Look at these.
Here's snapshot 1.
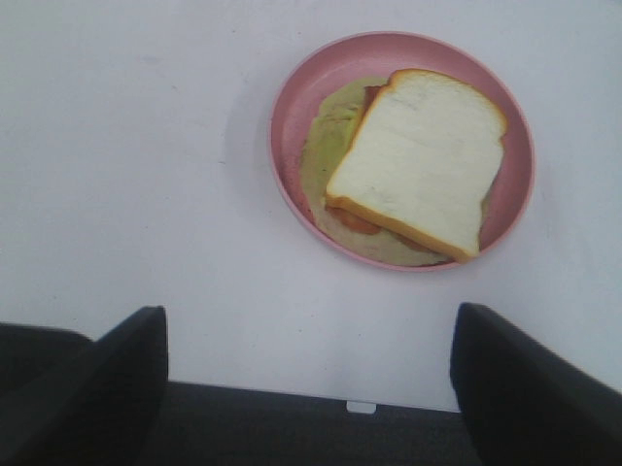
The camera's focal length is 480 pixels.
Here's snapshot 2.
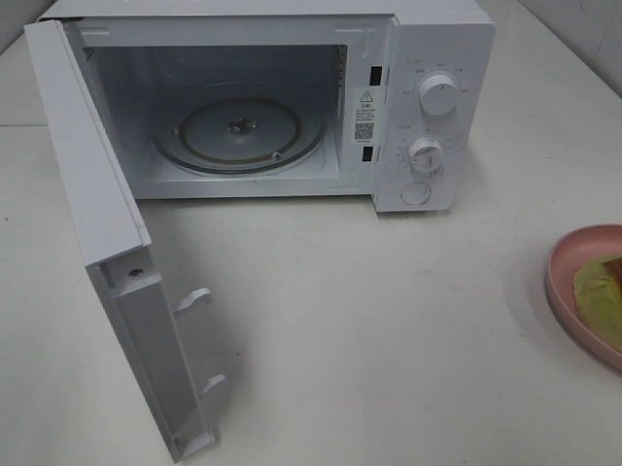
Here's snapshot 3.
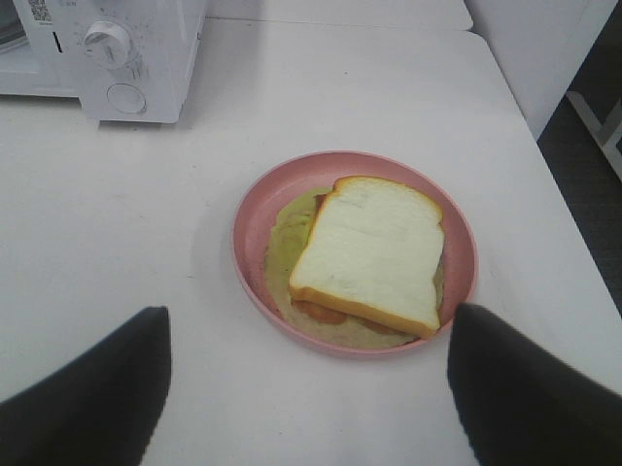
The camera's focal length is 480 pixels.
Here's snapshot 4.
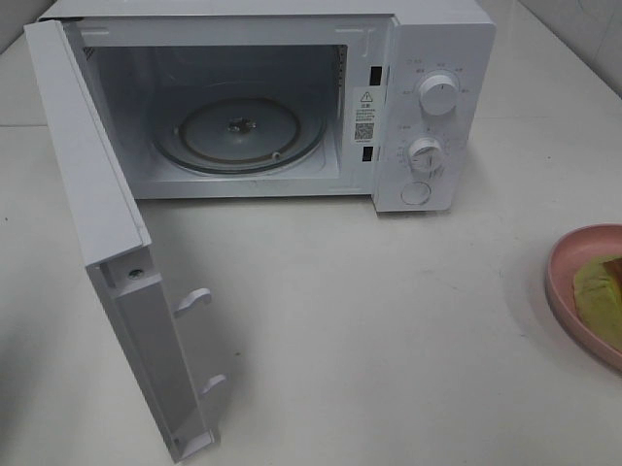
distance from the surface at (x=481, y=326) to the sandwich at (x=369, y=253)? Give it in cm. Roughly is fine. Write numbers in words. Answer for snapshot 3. twenty-seven centimetres
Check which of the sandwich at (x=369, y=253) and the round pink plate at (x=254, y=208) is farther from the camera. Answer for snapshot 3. the round pink plate
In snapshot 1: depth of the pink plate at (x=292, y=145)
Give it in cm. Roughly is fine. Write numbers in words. thirty-nine centimetres
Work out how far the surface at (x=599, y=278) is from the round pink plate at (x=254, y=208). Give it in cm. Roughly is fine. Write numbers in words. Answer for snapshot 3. thirty-two centimetres
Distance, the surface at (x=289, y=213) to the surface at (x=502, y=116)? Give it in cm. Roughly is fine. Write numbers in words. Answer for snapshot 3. thirty-one centimetres
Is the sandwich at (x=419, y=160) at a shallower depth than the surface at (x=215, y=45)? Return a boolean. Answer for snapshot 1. true
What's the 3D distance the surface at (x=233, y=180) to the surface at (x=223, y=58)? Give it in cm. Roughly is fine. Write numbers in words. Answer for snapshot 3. twenty-one centimetres
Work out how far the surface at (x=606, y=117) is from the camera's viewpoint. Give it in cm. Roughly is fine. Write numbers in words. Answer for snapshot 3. one hundred sixty-five centimetres
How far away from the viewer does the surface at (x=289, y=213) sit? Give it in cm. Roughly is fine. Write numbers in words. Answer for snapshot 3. forty-four centimetres
